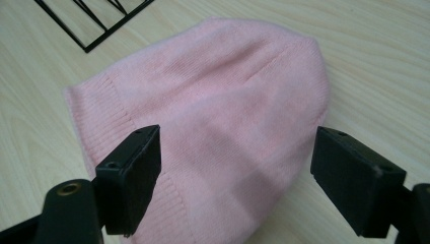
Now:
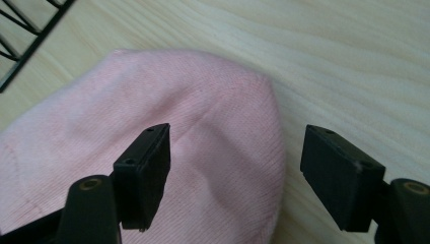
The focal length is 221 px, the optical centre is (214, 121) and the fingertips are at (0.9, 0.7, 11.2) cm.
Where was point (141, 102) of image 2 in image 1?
[232, 46]
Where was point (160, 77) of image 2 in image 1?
[246, 32]
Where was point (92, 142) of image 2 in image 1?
[184, 76]
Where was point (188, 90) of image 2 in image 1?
[264, 42]
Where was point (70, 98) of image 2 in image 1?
[175, 42]
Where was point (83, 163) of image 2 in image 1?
[172, 91]
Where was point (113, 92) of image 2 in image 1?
[211, 38]
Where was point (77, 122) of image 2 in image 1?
[177, 59]
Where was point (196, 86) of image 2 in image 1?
[271, 40]
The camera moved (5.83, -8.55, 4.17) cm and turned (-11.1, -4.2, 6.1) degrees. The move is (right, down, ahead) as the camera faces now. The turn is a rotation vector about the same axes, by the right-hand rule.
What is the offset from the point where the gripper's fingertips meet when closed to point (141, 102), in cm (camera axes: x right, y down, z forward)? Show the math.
Same point in image 1: (232, 46)
Lens distortion: small
Corrected for the turn = (232, 46) rotated by (11.1, 4.2, -6.1) degrees = (240, -9)
Shift in y = -9 - 102 = -111 px
Pixels from centre = -9 - 121 = -130 px
Depth = (focal length * move down - pixels from centre * move ahead) / shift = (221 * (-8.55) - (-130) * 4.17) / (-111) = (-1889.55 - (-542.1)) / (-111) = -1347.45 / (-111) = 12.1 cm
Right of the camera = (x - centre x) * depth / focal length = (141 - 214) * 12.1 / 221 = -4.0 cm
Down from the camera = (y - centre y) * depth / focal length = (102 - 121) * 12.1 / 221 = -1.0 cm
From the fingertips = (right, down, depth) - fingertips = (-4.0, -1.0, 12.1) - (0.9, 0.7, 11.2) = (-4.9, -1.7, 0.9) cm
Between the fingers? maybe
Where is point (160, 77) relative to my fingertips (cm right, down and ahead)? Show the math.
Same point in image 1: (246, 32)
Lens distortion: small
Corrected for the turn = (246, 32) rotated by (11.1, 4.2, -6.1) degrees = (254, -29)
Shift in y = -29 - 77 = -106 px
Pixels from centre = -29 - 121 = -150 px
Depth = (focal length * move down - pixels from centre * move ahead) / shift = (221 * (-8.55) - (-150) * 4.17) / (-106) = (-1889.55 - (-625.5)) / (-106) = -1264.05 / (-106) = 11.9 cm
Right of the camera = (x - centre x) * depth / focal length = (160 - 214) * 11.9 / 221 = -2.9 cm
Down from the camera = (y - centre y) * depth / focal length = (77 - 121) * 11.9 / 221 = -2.4 cm
From the fingertips = (right, down, depth) - fingertips = (-2.9, -2.4, 11.9) - (0.9, 0.7, 11.2) = (-3.8, -3.1, 0.7) cm
Between the fingers? no
